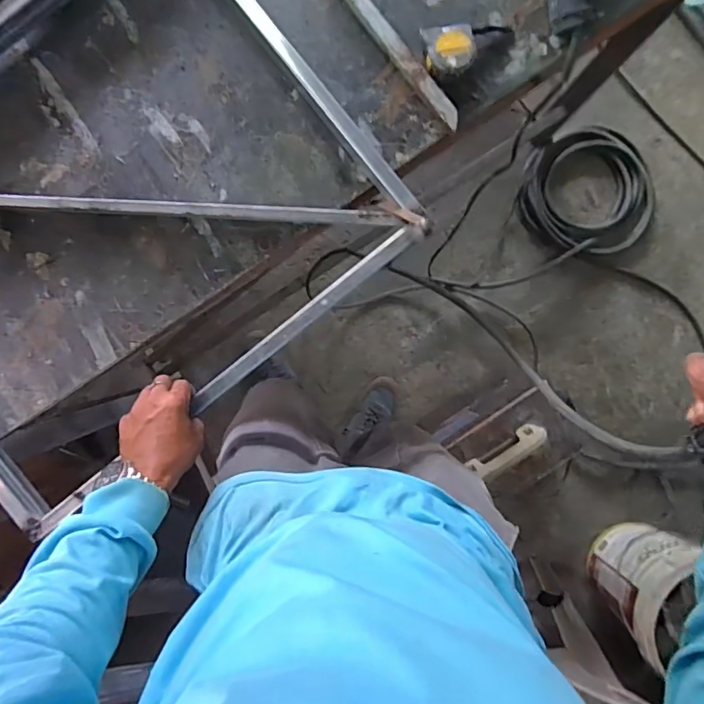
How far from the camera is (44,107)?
0.643m

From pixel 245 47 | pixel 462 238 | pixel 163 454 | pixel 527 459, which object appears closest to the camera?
pixel 163 454

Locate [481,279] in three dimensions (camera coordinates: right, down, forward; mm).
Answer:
(344, -199, 1361)

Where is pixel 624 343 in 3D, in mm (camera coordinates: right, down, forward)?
(730, -27, 1391)

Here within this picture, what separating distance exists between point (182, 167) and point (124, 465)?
1.287ft

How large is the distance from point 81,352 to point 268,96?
42.2cm

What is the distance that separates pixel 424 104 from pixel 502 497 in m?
0.864

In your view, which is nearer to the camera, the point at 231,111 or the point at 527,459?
the point at 231,111

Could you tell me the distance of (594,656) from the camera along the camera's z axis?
3.412 ft

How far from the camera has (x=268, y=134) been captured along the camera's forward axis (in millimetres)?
650

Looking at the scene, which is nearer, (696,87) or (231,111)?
(231,111)

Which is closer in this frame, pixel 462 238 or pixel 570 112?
pixel 570 112

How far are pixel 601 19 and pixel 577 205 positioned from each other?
78.5 centimetres

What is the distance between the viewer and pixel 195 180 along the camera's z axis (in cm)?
65.4

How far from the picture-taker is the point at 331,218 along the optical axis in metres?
0.638

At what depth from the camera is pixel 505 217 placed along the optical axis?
1.359 metres

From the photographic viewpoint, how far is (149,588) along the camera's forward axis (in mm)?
1041

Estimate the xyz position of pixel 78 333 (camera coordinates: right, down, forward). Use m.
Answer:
(-0.368, -0.027, 0.653)

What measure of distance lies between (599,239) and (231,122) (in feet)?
3.446

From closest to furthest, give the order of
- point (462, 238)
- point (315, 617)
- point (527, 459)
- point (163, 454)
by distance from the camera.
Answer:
point (315, 617), point (163, 454), point (527, 459), point (462, 238)

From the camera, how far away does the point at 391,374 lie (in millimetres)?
1366

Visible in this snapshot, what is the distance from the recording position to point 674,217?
4.657 ft

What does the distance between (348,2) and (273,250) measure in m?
0.333
